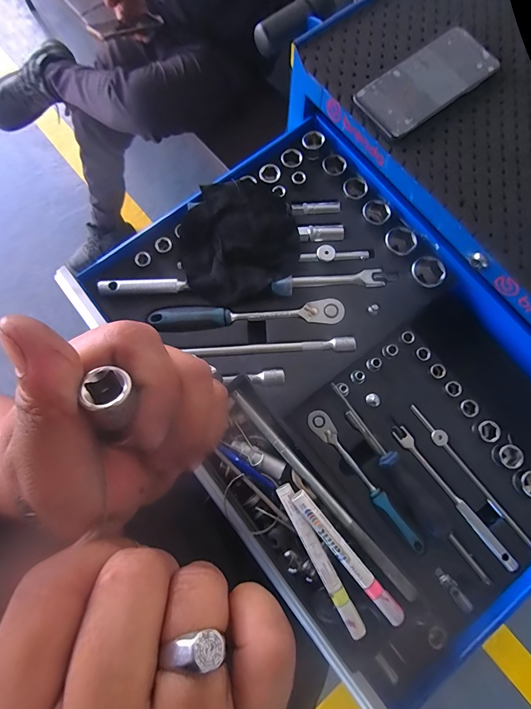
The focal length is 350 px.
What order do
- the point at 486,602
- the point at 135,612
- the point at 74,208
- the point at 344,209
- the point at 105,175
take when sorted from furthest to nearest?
the point at 74,208 → the point at 105,175 → the point at 344,209 → the point at 486,602 → the point at 135,612

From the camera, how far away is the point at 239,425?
0.38m

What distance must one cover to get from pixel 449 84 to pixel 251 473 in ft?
1.58

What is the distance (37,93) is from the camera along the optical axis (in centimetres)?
95.7

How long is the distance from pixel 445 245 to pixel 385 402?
0.21 metres

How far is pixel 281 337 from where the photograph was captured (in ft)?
1.41

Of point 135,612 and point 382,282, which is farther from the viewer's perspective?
point 382,282

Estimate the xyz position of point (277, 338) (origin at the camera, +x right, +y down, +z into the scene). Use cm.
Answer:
(1.5, -2.0, 43.0)

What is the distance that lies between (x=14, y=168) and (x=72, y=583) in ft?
6.54

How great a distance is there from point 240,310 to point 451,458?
30.3 cm

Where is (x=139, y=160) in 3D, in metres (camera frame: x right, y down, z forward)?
(-0.552, -0.847, 1.515)

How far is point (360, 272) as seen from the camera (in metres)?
0.45

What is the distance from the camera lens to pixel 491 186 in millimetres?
374

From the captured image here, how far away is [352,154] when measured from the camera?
46.0 cm

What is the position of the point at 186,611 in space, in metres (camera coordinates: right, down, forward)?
(-0.024, 0.078, 0.105)

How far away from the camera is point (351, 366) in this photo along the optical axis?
1.374ft

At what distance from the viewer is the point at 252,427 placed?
38.1cm

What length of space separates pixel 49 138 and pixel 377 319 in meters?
1.80

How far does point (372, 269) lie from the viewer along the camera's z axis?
44.5cm

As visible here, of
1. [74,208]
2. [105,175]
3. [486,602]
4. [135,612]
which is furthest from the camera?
[74,208]

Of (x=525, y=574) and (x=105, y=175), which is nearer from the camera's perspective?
(x=525, y=574)

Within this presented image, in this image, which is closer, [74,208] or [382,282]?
[382,282]

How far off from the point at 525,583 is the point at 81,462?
45.5 centimetres
